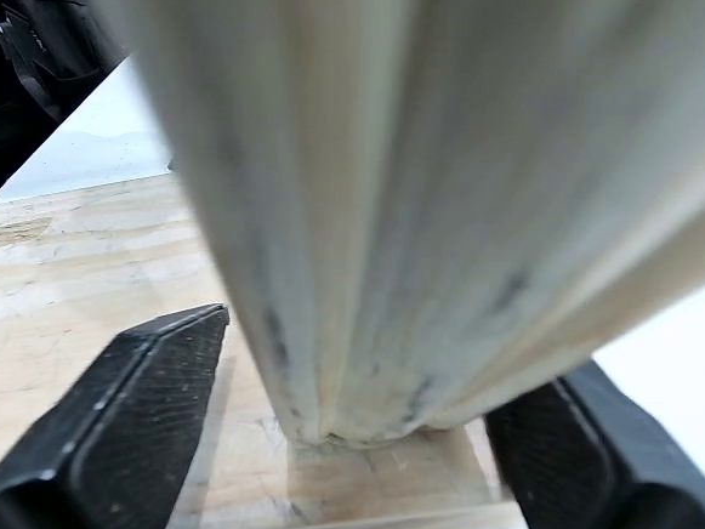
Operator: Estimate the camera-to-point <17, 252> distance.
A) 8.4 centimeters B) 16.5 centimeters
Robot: B
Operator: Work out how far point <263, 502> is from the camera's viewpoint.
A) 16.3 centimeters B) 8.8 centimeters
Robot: B
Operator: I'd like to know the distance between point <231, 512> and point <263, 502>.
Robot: 0.8 centimeters
